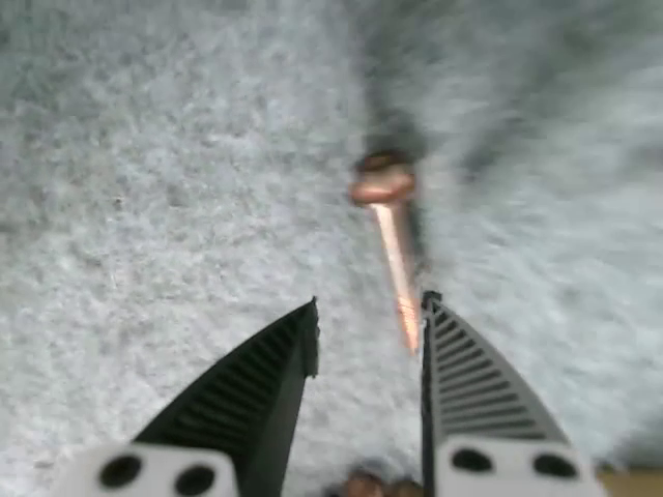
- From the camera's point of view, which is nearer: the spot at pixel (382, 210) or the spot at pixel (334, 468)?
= spot at pixel (382, 210)
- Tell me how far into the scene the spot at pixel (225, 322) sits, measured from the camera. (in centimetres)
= 16.4
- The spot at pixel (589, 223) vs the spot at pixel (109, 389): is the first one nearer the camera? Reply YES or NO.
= YES.
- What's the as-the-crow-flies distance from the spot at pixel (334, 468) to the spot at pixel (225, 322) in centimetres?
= 8.0
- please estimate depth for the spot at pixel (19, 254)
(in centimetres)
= 15.9
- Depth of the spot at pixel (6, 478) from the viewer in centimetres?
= 21.5
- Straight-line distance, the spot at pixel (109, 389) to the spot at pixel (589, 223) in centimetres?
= 18.0
